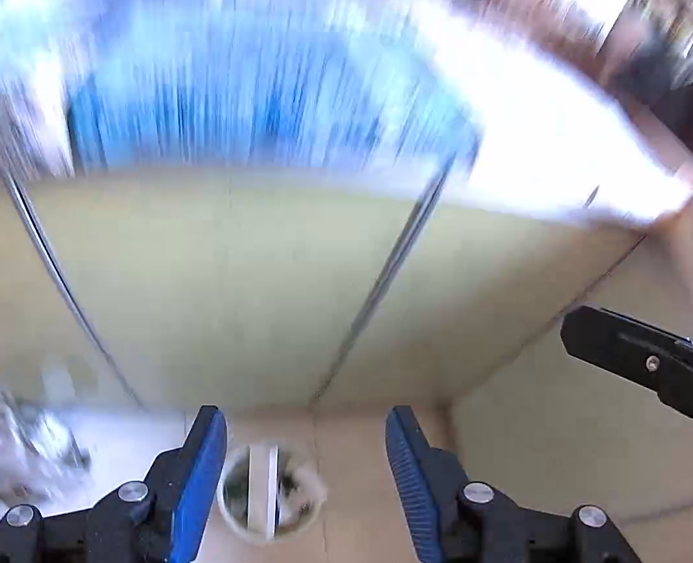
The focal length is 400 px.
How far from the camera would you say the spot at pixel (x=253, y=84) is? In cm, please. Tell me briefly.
Seen from the camera, the spot at pixel (x=253, y=84) lies at a depth of 21.6 centimeters.

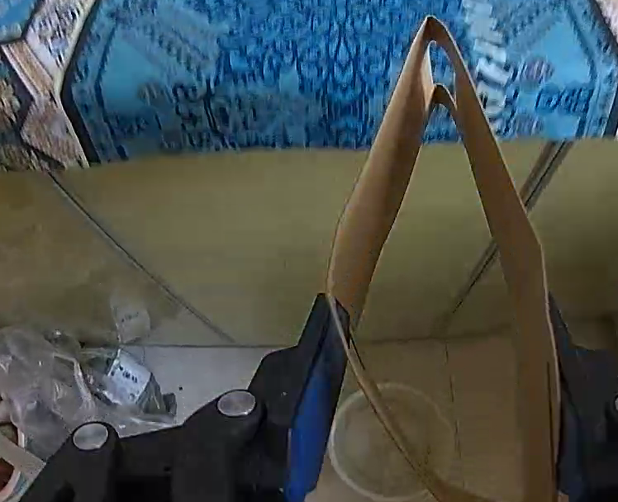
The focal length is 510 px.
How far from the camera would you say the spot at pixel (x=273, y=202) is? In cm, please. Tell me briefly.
Seen from the camera, the spot at pixel (x=273, y=202) lies at a depth of 36.4 centimeters.

